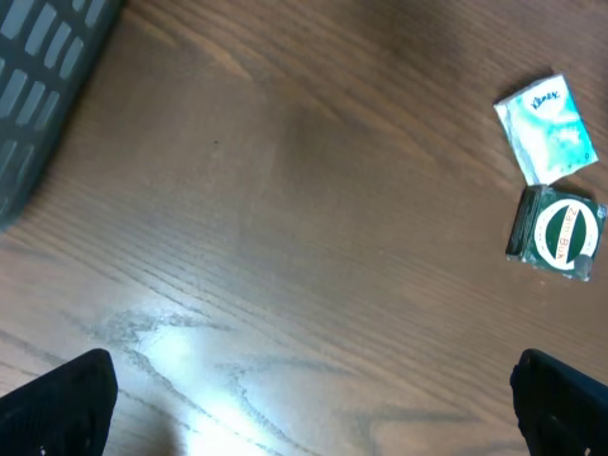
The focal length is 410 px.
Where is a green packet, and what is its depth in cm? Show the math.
Position in the image: (554, 242)
Opposite edges: (516, 220), (599, 244)
Size in the image = √((599 − 516)² + (244 − 220)²) = 86 px
Physical size ≈ 6.6 cm
Distance = focal length × physical size ÷ size in the image = 410 × 6.6 ÷ 86 = 31.5 cm
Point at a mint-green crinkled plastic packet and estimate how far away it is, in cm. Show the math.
Position in the image: (549, 137)
Opposite edges: (527, 88), (565, 175)
Size in the image = √((565 − 527)² + (175 − 88)²) = 95 px
Physical size ≈ 7.7 cm
Distance = focal length × physical size ÷ size in the image = 410 × 7.7 ÷ 95 = 33.2 cm
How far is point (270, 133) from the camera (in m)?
0.319
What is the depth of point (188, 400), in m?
0.319
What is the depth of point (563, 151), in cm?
33.2
